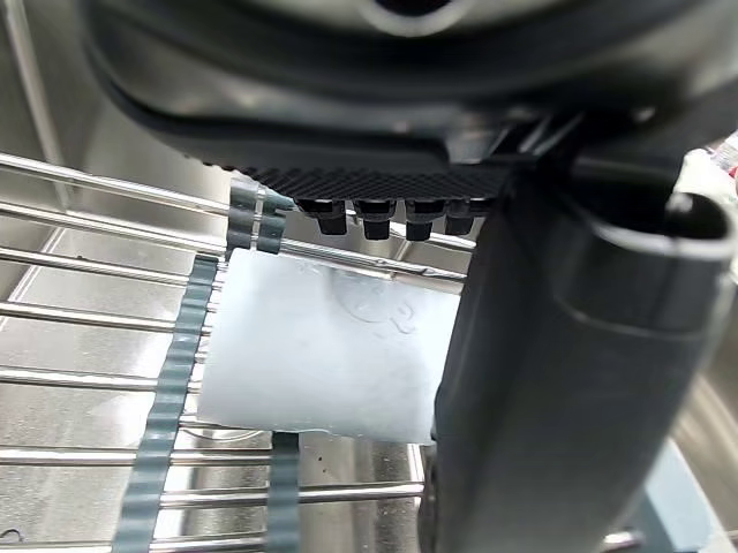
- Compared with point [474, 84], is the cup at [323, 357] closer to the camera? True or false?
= false
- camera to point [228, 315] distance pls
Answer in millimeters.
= 153
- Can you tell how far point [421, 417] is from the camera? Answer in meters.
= 0.161
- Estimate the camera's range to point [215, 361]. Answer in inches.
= 5.7
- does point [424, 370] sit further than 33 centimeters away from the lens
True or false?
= false
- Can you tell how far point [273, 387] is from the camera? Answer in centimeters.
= 14.9
